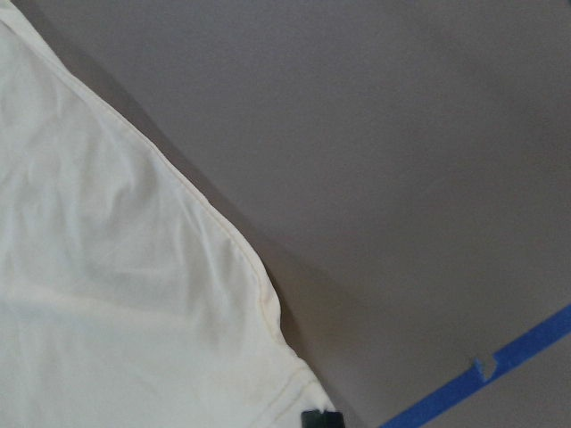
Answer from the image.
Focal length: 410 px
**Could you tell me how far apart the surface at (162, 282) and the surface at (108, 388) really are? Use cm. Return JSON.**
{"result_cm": 6.9}

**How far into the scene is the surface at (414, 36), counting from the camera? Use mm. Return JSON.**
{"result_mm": 186}

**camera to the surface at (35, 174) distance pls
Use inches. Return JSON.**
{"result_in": 9.0}

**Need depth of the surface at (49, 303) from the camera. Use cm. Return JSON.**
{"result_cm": 23.0}

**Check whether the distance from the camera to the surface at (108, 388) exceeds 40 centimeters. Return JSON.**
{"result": false}

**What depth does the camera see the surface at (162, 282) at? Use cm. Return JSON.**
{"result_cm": 21.8}

